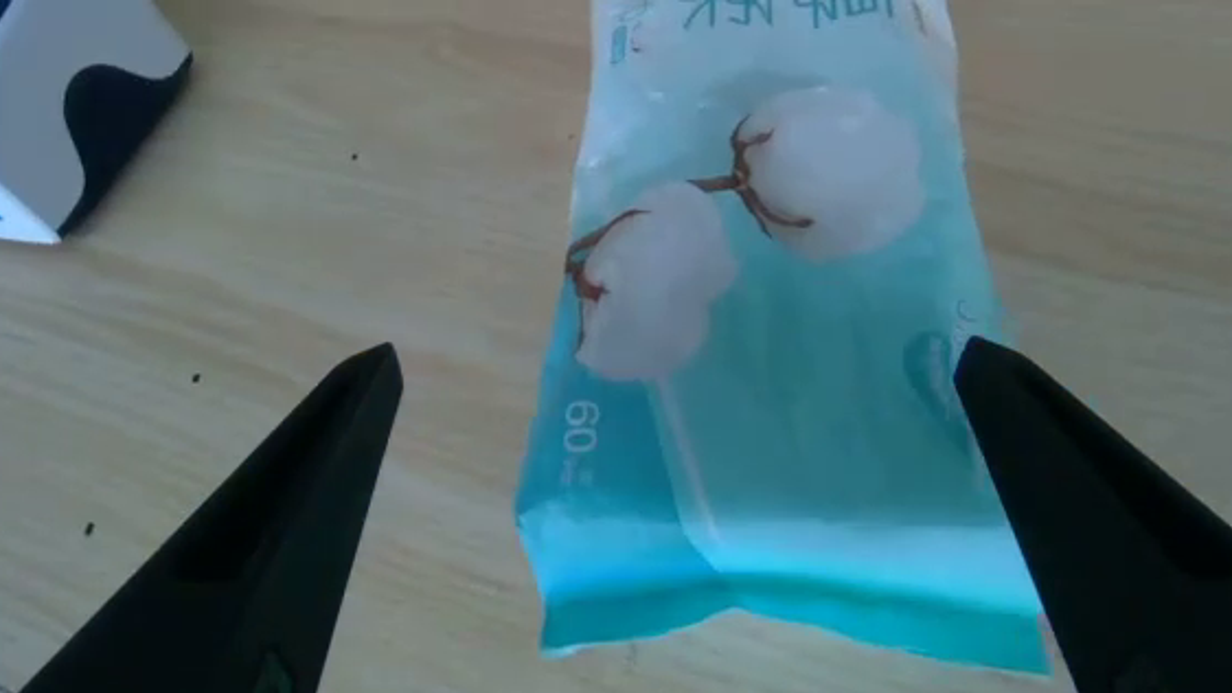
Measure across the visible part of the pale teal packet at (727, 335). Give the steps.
True span ≈ 9.3 cm
Edges: (555, 335), (998, 335)
Span in the image = 998 - 555 = 443 px
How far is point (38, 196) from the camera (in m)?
0.272
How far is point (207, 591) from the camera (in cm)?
7.3
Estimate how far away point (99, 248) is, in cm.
27.1
